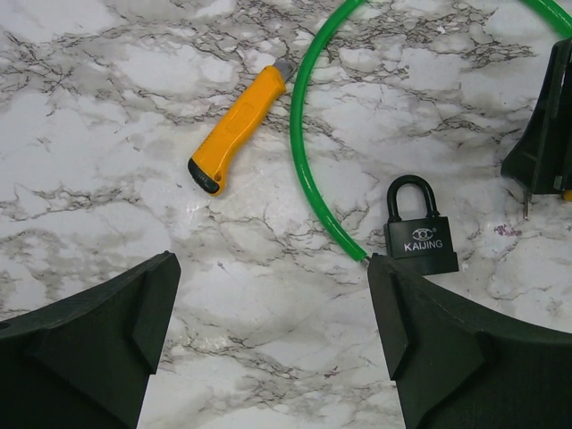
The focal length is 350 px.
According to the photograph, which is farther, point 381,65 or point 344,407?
point 381,65

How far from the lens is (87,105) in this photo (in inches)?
13.05

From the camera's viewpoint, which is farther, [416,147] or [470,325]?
[416,147]

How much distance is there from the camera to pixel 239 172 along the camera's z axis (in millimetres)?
324

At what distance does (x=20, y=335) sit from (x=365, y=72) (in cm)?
33.2

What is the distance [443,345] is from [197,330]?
271mm

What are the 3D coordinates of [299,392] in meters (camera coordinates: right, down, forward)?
(0.010, 0.154, 0.308)

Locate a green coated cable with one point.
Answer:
[308, 171]

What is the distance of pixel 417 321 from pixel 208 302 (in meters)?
0.249

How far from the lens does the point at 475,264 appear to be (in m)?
0.314

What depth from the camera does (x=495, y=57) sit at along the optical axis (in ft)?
1.076

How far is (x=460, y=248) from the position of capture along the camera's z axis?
12.41 inches

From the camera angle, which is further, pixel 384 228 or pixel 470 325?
pixel 384 228

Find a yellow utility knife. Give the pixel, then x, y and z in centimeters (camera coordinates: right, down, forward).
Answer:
(237, 133), at (-4.5, -7.4, 30.6)

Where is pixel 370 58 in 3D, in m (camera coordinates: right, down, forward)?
(0.077, -0.152, 0.330)

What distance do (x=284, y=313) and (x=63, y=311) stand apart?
242 mm

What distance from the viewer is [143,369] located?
0.377 ft

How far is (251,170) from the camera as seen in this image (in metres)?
0.324

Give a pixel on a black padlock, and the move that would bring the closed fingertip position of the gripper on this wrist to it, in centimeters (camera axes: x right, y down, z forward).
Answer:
(420,239), offset (11.6, -0.1, 14.1)

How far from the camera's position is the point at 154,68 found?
33.3 cm
